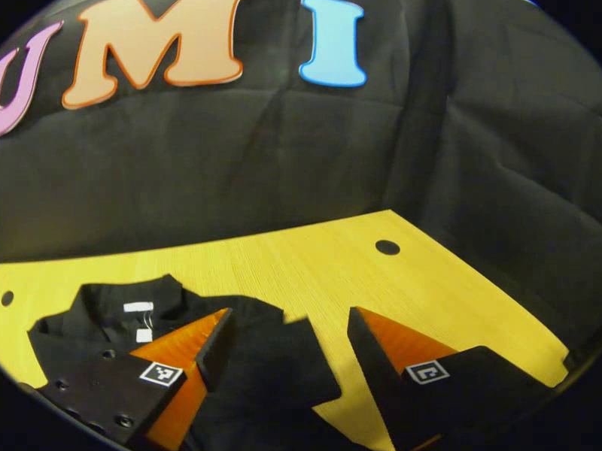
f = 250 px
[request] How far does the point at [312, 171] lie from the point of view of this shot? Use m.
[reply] 0.494 m
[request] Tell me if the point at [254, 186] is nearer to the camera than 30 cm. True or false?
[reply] False
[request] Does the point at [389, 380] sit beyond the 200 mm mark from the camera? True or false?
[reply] False
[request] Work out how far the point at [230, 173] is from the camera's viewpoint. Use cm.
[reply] 42.5 cm
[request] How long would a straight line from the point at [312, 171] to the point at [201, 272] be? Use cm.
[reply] 31.9 cm
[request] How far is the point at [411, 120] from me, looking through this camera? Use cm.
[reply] 53.8 cm
